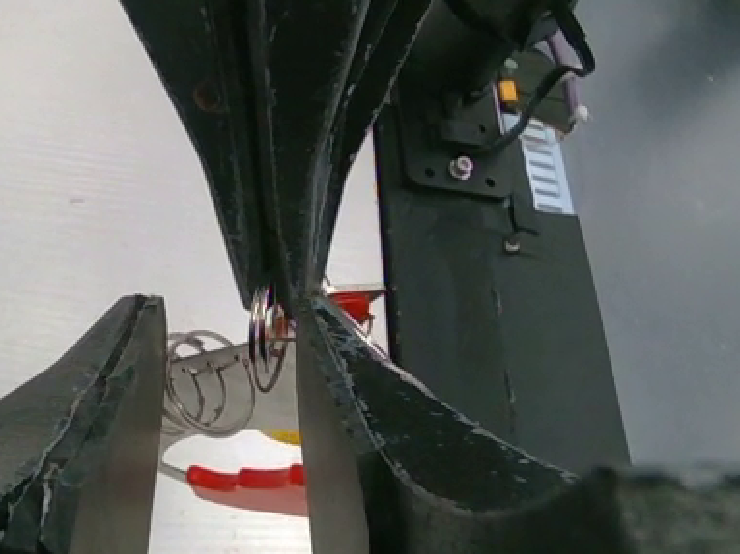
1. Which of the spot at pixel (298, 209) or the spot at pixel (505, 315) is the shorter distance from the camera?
spot at pixel (298, 209)
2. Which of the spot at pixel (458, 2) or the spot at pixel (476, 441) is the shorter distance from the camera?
spot at pixel (476, 441)
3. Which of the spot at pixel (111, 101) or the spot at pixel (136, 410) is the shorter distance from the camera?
spot at pixel (136, 410)
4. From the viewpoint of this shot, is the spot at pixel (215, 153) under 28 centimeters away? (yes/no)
Yes.
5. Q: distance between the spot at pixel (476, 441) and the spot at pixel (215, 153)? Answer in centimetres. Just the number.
7.4
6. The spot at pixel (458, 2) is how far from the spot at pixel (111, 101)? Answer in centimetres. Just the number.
20.9
